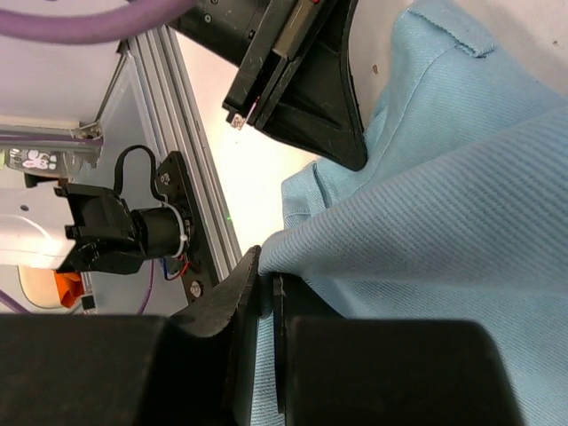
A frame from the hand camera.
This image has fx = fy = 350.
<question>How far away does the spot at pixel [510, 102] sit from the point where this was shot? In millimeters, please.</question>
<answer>approximately 152 millimeters</answer>
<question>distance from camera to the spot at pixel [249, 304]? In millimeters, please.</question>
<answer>approximately 97 millimeters</answer>
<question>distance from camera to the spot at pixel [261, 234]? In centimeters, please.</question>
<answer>approximately 34.3 centimeters</answer>
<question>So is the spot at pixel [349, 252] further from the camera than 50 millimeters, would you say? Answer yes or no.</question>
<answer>yes</answer>
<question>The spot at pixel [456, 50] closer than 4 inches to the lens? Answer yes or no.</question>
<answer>no</answer>
